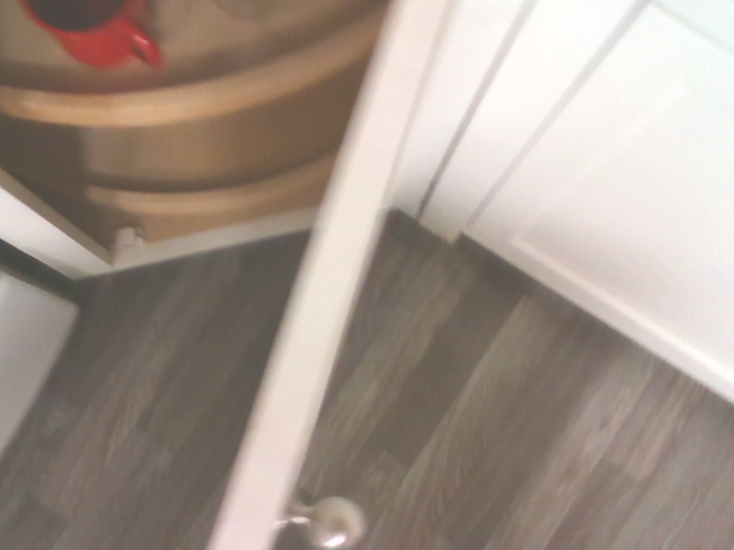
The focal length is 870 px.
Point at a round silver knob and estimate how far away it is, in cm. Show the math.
Location: (333, 526)
Opposite edges: (310, 546), (338, 497)
Apparent span = sqrt((338 - 310)**2 + (546 - 497)**2) = 56 px
Real span ~ 2.2 cm
Depth = focal length * real span / apparent span = 870 * 2.2 / 56 = 34.2 cm
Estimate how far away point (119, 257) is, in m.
1.03
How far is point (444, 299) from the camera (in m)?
1.10
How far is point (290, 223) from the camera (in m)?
1.02
